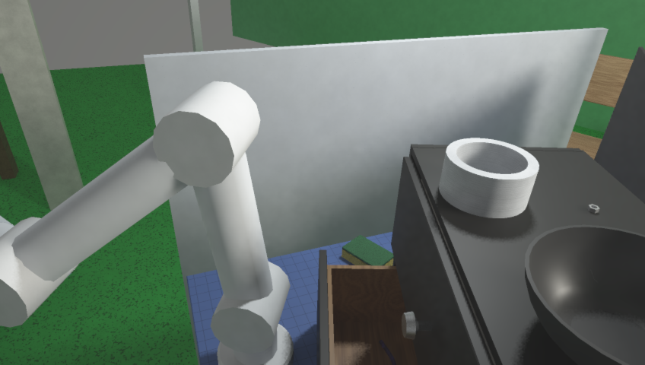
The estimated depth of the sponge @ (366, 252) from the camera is 36 inches.
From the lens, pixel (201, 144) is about 18 inches away.
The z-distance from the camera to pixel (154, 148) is 19 inches.
